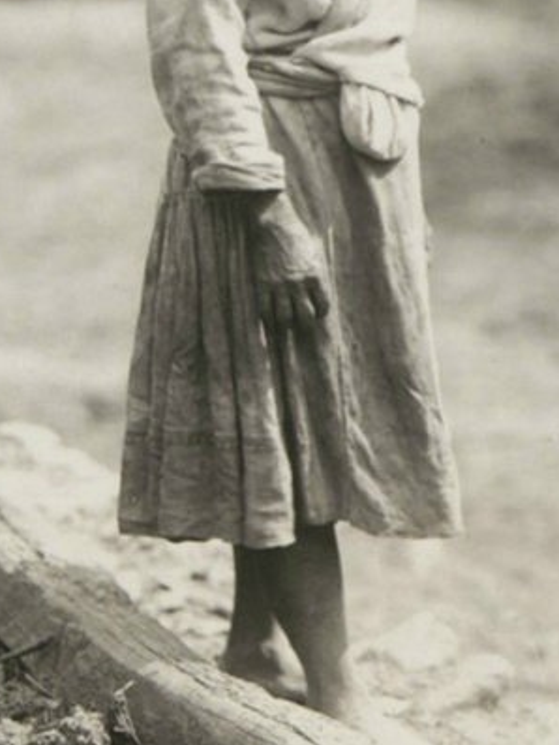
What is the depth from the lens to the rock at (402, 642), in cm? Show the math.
Edge pixels: (362, 661), (441, 616)
Physical size across the line of sight ≈ 21.8 cm
Apparent size = √((441 - 362)² + (661 - 616)²) = 91 px
Focal length ≈ 1950 px
Distance = focal length · physical size / apparent size = 1950 · 21.8 / 91 = 467.1 cm
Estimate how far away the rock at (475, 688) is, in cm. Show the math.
Edge pixels: (426, 696), (513, 679)
Physical size across the line of sight ≈ 20.6 cm
Apparent size = √((513 - 426)² + (696 - 679)²) = 89 px
Distance = focal length · physical size / apparent size = 1950 · 20.6 / 89 = 451.3 cm
